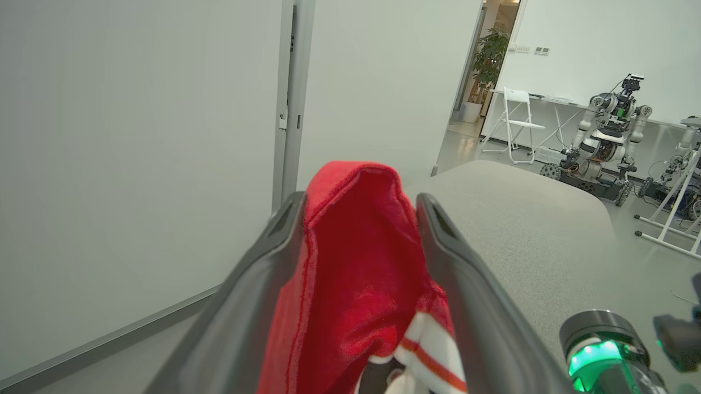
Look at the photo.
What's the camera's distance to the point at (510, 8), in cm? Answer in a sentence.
The point at (510, 8) sits 362.0 cm from the camera.

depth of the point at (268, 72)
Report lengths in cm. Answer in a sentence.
The estimated depth of the point at (268, 72) from the camera is 58.1 cm.

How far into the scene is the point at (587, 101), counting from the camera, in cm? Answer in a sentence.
The distance from the camera to the point at (587, 101) is 301.4 cm.

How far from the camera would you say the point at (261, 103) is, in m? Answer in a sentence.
The distance between the lens and the point at (261, 103) is 0.597 m.

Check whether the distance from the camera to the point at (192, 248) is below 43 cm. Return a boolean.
false

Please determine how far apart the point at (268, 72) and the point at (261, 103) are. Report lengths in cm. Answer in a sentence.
The point at (268, 72) and the point at (261, 103) sit about 6.7 cm from each other.

